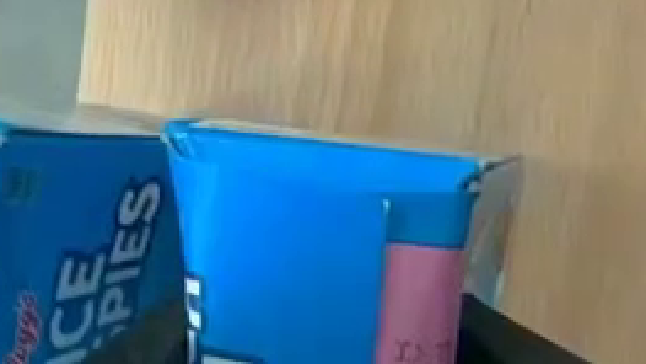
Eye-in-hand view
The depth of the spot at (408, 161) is 3 in.
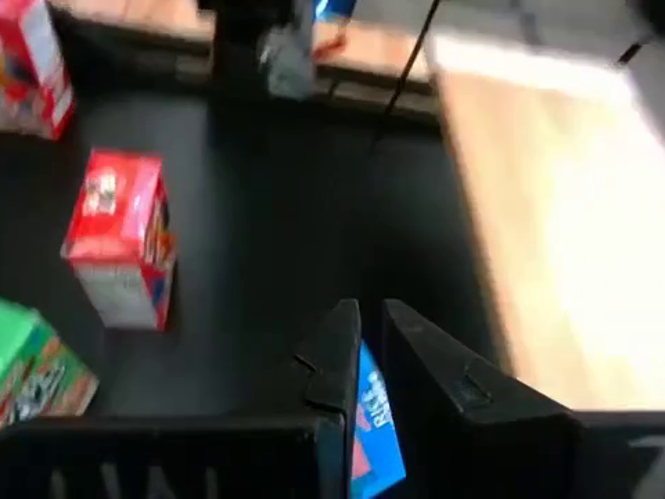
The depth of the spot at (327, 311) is 15 in.
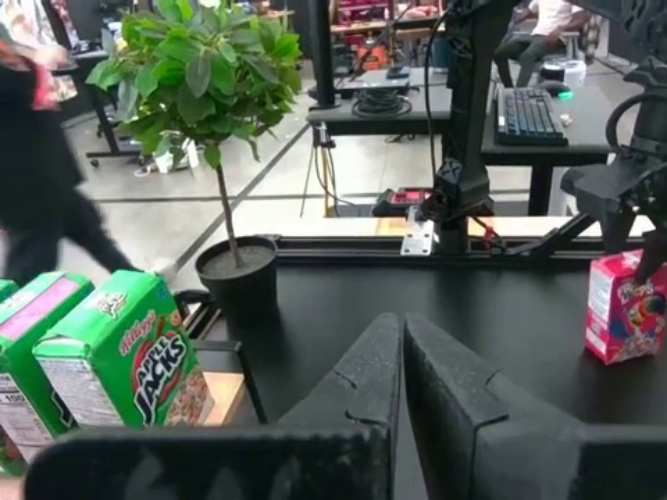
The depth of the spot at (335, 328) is 25 in.
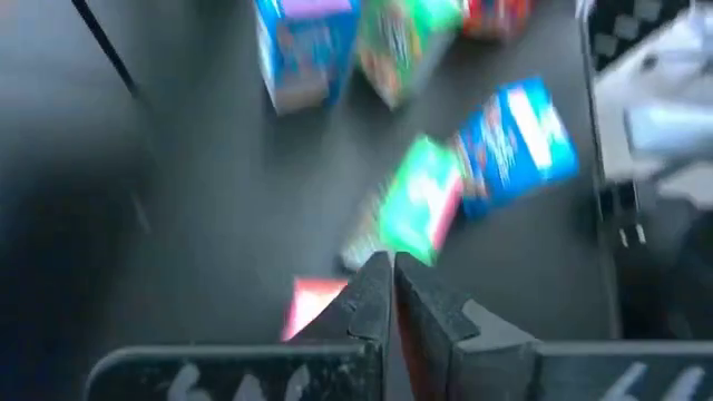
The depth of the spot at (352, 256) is 13 in.
